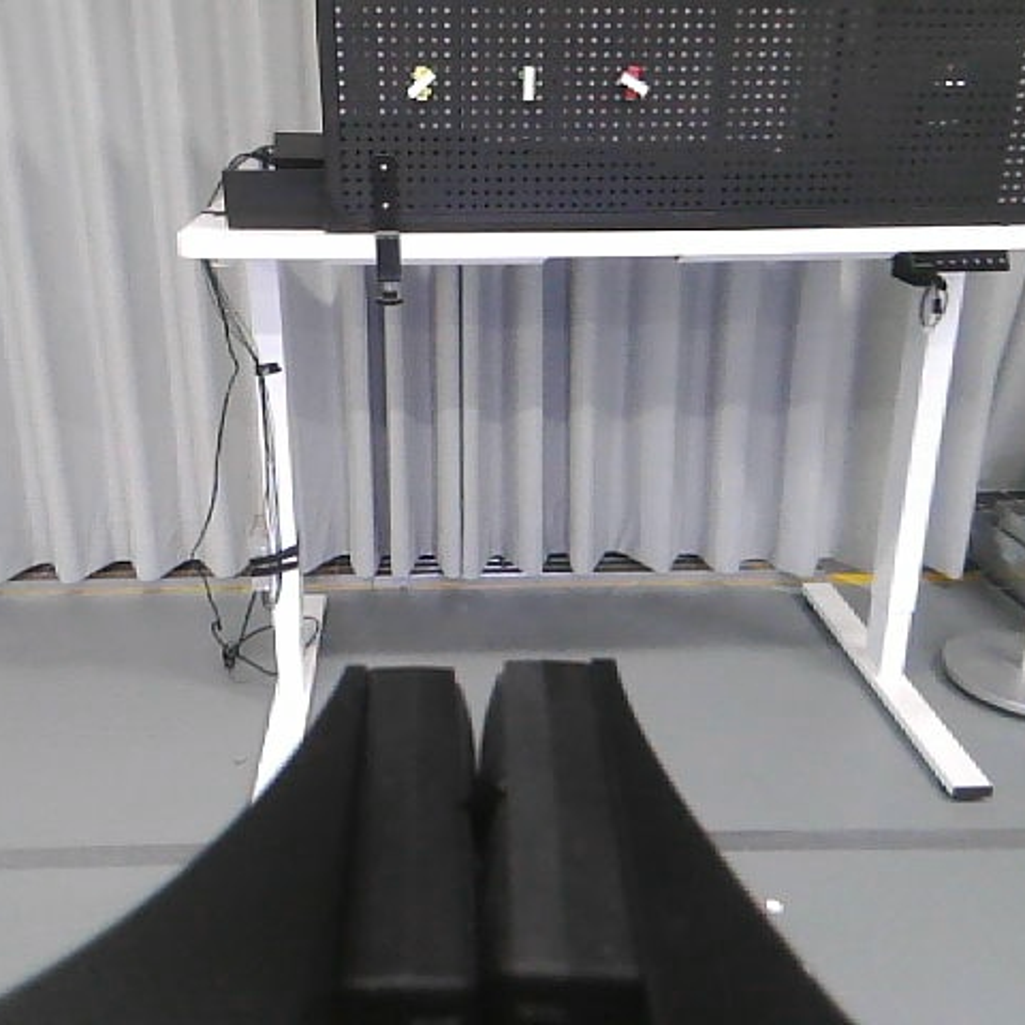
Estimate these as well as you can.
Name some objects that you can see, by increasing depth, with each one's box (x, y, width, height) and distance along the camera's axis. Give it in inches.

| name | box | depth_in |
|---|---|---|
| black cable | [918, 275, 30, 54] | 62.9 |
| white metal stand | [246, 261, 79, 540] | 69.1 |
| white metal stand | [803, 273, 190, 526] | 73.4 |
| black cable | [188, 261, 90, 416] | 80.7 |

